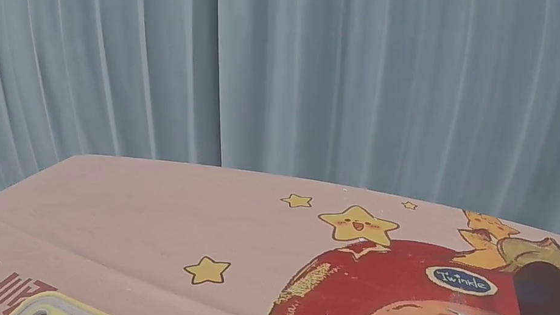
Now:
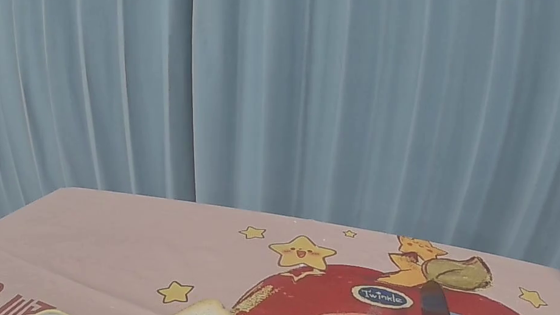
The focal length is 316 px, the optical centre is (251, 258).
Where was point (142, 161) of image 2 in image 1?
[164, 131]
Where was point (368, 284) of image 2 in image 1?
[443, 265]
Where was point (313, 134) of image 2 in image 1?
[350, 100]
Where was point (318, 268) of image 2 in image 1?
[381, 244]
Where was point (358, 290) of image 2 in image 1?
[433, 272]
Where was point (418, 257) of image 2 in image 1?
[490, 235]
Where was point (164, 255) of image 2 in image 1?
[192, 224]
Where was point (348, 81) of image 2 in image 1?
[390, 42]
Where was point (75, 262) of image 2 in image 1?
[83, 233]
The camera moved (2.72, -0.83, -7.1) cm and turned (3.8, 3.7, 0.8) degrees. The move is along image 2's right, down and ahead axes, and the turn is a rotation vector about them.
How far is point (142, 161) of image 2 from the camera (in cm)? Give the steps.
In image 1: (164, 131)
Lens distortion: too large to triangulate
Depth by eye: about 106.4 cm
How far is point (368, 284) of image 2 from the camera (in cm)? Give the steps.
In image 1: (443, 265)
Lens distortion: too large to triangulate
Depth by eye: about 34.6 cm
